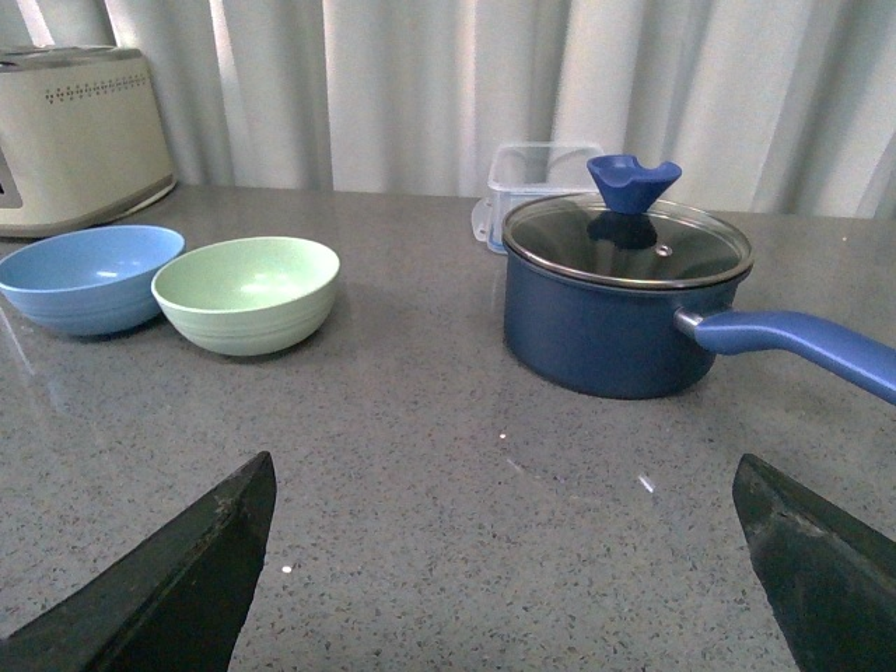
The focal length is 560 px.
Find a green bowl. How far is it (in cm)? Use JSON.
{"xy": [241, 297], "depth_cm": 47.5}
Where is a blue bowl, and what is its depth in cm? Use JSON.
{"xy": [73, 301], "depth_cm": 39.8}
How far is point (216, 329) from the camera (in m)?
0.373
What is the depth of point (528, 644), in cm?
23.2
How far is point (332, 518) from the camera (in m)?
0.289
